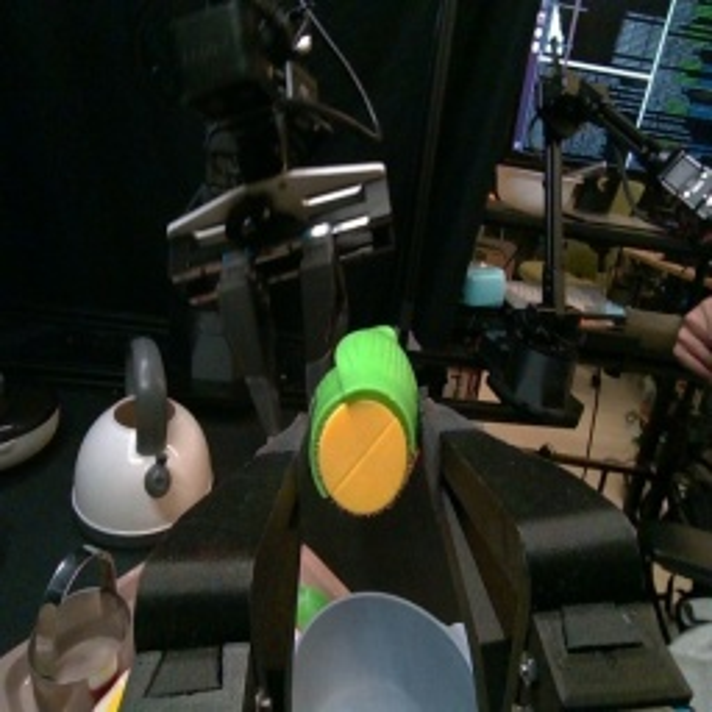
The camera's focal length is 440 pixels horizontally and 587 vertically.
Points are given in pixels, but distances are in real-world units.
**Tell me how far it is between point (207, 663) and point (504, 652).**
6.8 cm

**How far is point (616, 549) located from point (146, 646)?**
7.8 cm

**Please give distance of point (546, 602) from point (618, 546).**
1.4 cm

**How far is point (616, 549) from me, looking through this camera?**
7.3 cm

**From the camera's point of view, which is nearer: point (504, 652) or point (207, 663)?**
point (207, 663)

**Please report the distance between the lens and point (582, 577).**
7.2 cm

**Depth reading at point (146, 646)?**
6.8 cm

